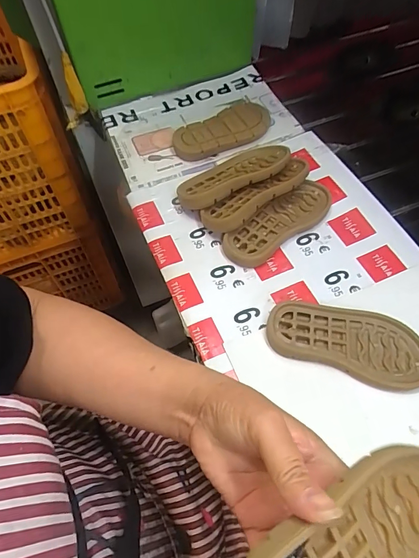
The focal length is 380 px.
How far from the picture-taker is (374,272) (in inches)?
15.74

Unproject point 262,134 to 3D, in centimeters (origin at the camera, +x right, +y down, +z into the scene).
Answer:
(7.1, -19.2, 50.7)

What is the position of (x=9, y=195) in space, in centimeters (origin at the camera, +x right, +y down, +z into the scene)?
(-41.5, -17.4, 78.9)

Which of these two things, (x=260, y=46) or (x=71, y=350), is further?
(x=260, y=46)

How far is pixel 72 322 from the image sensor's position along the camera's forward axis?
1.031 ft

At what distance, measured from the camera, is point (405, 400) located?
327mm

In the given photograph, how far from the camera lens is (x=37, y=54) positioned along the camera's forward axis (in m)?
0.608

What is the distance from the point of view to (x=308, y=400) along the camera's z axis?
336 millimetres

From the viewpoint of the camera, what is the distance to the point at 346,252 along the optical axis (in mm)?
415

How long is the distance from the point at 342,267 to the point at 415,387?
0.134 m

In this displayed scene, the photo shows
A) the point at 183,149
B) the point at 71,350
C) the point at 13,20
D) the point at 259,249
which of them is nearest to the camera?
the point at 71,350

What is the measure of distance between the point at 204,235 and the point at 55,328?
190mm

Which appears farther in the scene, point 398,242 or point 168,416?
point 398,242

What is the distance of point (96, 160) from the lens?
647mm

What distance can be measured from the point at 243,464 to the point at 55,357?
6.43 inches

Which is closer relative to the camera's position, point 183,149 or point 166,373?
point 166,373

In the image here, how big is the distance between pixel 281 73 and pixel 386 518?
66.2cm

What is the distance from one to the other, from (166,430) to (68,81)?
0.475 m

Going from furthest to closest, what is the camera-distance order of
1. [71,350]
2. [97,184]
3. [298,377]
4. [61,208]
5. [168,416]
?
[61,208]
[97,184]
[298,377]
[71,350]
[168,416]

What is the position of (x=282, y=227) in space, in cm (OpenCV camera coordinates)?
(8.2, -5.9, 42.9)

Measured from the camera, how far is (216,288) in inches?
15.45

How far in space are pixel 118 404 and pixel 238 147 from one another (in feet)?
1.182

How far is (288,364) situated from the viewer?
13.66 inches
